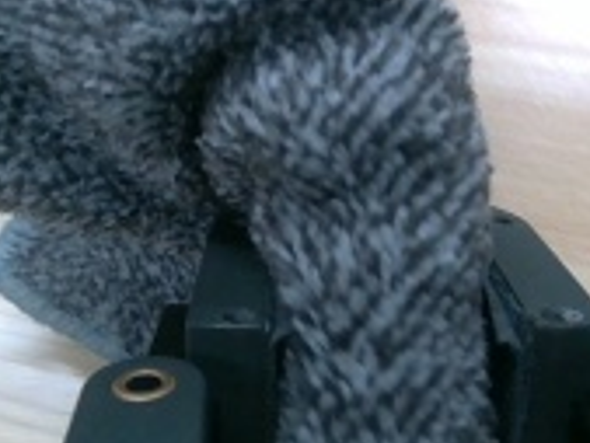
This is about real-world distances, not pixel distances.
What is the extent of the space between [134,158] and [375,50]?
0.030 m

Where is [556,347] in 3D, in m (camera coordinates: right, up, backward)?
(0.026, -0.012, -0.074)

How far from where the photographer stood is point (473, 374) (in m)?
0.077

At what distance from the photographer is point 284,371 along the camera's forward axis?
3.06 inches

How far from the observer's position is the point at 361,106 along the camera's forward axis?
0.078 meters

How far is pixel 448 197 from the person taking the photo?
0.261 feet

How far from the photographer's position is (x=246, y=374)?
75 millimetres

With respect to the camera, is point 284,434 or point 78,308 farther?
point 78,308

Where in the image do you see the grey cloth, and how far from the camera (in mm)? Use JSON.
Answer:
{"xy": [333, 221], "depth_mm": 79}

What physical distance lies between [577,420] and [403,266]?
0.022 meters

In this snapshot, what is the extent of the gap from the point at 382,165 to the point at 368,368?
0.81 inches

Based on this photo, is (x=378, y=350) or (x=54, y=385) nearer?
(x=378, y=350)

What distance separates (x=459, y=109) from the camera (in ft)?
0.266

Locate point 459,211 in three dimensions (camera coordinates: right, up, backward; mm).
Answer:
(17, 1, -80)

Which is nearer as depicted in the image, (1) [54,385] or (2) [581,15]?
(1) [54,385]

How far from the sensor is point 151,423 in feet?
0.215

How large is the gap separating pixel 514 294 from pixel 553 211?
0.261ft

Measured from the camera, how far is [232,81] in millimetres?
79
